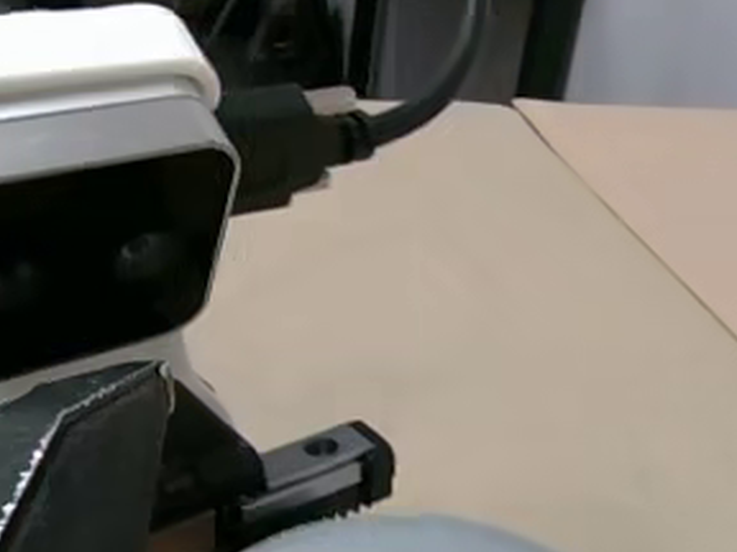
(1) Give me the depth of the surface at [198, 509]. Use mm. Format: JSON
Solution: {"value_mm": 151}
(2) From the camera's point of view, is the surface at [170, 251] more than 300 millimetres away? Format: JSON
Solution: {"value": false}
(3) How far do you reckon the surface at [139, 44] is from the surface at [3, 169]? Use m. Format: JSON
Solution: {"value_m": 0.028}
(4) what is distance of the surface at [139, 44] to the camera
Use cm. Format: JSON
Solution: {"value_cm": 13.8}
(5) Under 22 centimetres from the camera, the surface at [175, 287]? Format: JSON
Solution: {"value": true}
